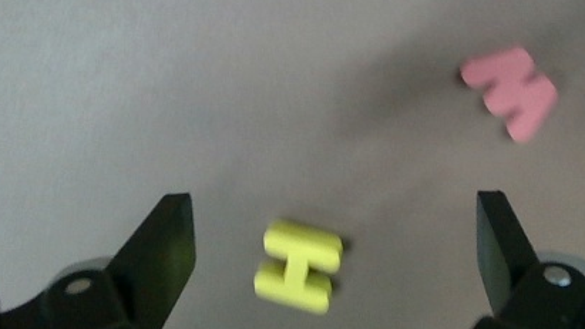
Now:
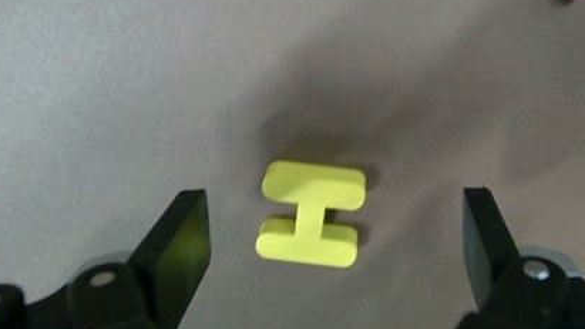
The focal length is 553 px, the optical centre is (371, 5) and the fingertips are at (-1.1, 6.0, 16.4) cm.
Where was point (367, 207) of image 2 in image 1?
[342, 265]
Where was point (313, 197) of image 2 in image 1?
[300, 252]
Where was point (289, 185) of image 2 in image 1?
[283, 241]
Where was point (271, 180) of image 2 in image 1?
[270, 234]
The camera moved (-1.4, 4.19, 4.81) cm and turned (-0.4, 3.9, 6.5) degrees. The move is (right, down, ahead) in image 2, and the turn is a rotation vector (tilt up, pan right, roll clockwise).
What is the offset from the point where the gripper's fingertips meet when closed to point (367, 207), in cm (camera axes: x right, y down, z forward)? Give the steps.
In image 1: (342, 265)
Lens distortion: small
Without the rotation = (342, 265) rotated by (0.4, -3.9, -6.5) degrees = (334, 265)
Parallax in y = 265 − 207 = 58 px
Pixels from centre = 265 − 5 = 260 px
Depth = (focal length × move down − pixels from centre × move ahead) ÷ parallax = (553 × 4.19 − 260 × 4.81) ÷ 58 = (2317.07 − 1250.6) ÷ 58 = 1066.47 ÷ 58 = 18.4 cm
Right of the camera = (x − centre x) × depth ÷ focal length = (367 − 371) × 18.4 ÷ 553 = -0.1 cm
Down from the camera = (y − centre y) × depth ÷ focal length = (207 − 5) × 18.4 ÷ 553 = 6.7 cm
Offset = (right, down, depth) − fingertips = (-0.1, 6.7, 18.4) − (-1.1, 6.0, 16.4) = (1.0, 0.7, 2.0) cm
Between the fingers? no
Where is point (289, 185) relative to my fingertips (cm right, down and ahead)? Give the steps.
In image 1: (283, 241)
Lens distortion: small
Without the rotation = (283, 241) rotated by (0.4, -3.9, -6.5) degrees = (272, 250)
Parallax in y = 250 − 185 = 65 px
Pixels from centre = 250 − 5 = 245 px
Depth = (focal length × move down − pixels from centre × move ahead) ÷ parallax = (553 × 4.19 − 245 × 4.81) ÷ 65 = (2317.07 − 1178.45) ÷ 65 = 1138.62 ÷ 65 = 17.5 cm
Right of the camera = (x − centre x) × depth ÷ focal length = (289 − 371) × 17.5 ÷ 553 = -2.6 cm
Down from the camera = (y − centre y) × depth ÷ focal length = (185 − 5) × 17.5 ÷ 553 = 5.7 cm
Offset = (right, down, depth) − fingertips = (-2.6, 5.7, 17.5) − (-1.1, 6.0, 16.4) = (-1.5, -0.3, 1.1) cm
Between the fingers? maybe
